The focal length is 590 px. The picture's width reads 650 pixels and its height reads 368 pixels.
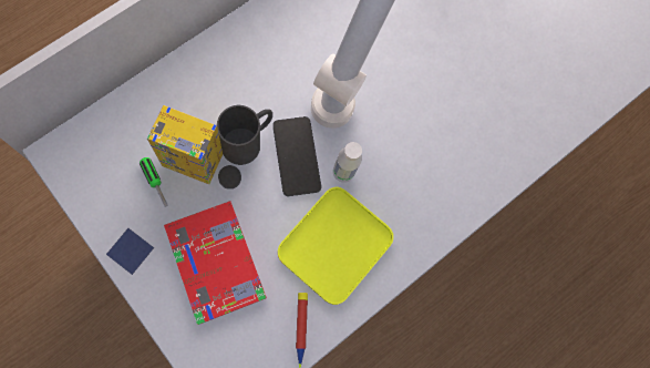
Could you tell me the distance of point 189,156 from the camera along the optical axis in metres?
0.971

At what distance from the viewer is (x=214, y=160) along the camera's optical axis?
1.068m

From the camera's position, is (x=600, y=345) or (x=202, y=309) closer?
(x=202, y=309)

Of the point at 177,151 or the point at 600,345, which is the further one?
the point at 600,345

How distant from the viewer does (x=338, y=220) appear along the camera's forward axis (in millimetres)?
1115

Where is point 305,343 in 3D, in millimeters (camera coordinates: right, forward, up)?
(-35, 1038, -277)

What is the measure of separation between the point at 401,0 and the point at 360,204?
0.456 metres

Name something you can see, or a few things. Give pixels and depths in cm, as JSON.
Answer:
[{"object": "screwdriver", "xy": [152, 176], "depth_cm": 108.2}, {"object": "tile", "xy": [130, 251], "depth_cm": 106.1}, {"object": "phone", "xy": [297, 156], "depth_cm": 113.5}, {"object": "book", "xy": [214, 262], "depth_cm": 105.7}]

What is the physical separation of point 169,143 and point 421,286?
1.205 meters

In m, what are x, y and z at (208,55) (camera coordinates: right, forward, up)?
(-0.234, 1.182, 0.258)

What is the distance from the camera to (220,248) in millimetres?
1064

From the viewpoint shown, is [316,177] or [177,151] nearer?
[177,151]

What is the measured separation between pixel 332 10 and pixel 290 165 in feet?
1.157

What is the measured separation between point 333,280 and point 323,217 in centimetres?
11.8

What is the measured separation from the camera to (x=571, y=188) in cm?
209.5

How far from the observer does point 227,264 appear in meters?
1.058

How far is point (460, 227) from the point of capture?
1.138 m

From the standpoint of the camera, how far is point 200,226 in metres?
1.071
